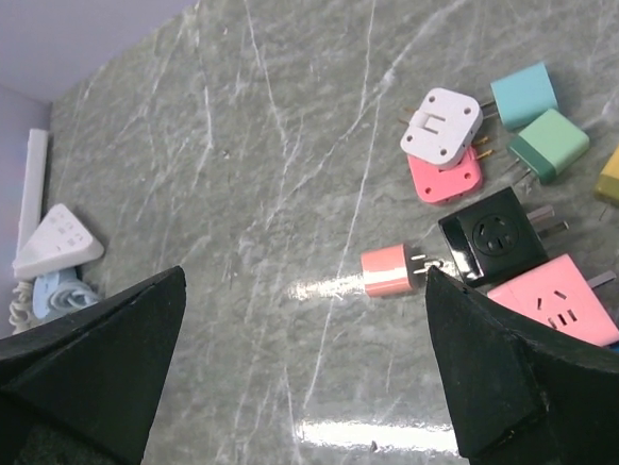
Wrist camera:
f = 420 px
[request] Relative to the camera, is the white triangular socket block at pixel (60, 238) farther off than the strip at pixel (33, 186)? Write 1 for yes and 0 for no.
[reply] 0
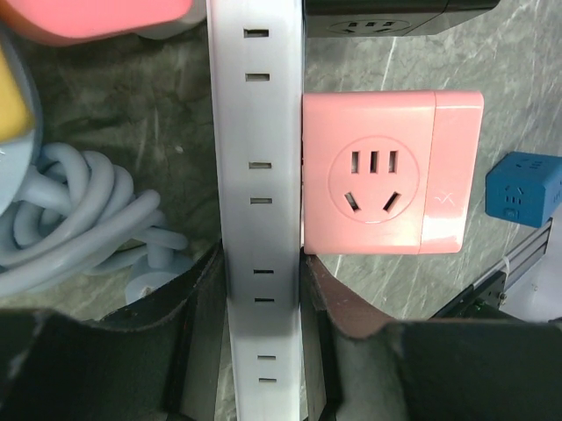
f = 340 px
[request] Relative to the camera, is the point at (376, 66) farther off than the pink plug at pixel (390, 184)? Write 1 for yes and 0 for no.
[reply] 1
